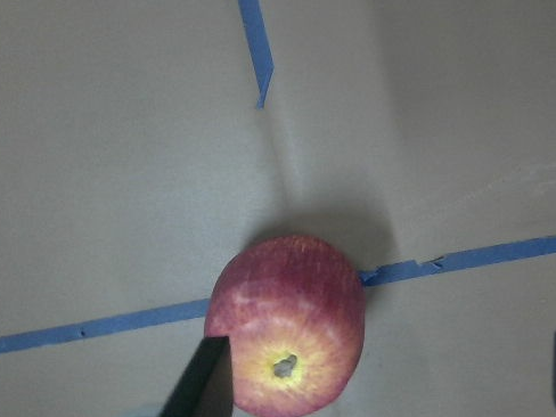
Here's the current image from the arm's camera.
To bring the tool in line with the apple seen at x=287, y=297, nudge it left.
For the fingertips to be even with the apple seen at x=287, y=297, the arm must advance 6 centimeters.
